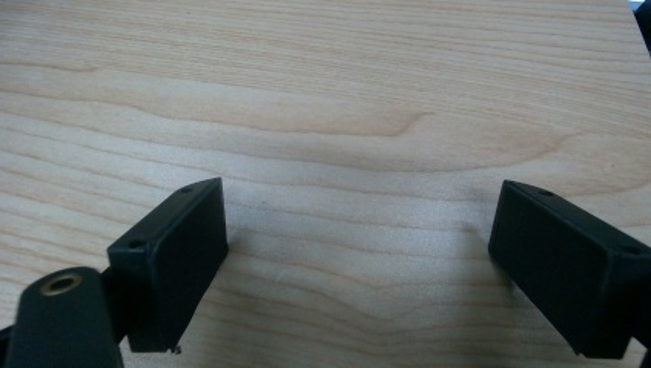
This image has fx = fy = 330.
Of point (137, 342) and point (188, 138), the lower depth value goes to point (137, 342).
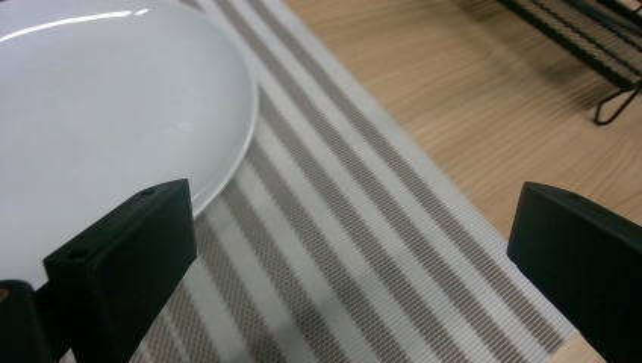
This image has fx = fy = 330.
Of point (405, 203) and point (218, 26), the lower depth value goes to point (405, 203).
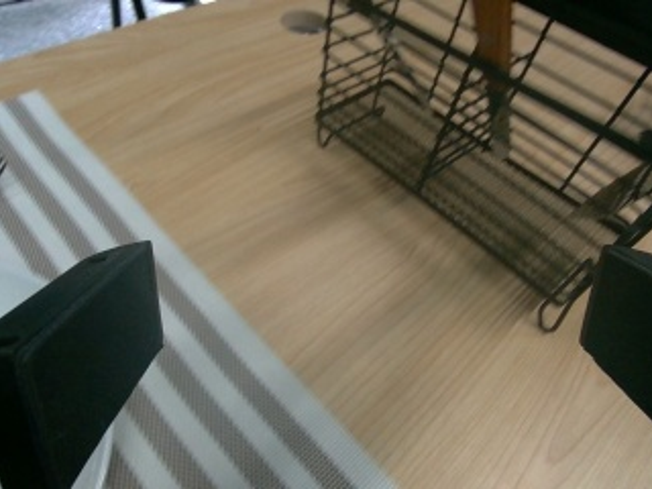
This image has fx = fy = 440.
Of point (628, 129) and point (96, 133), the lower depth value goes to point (96, 133).
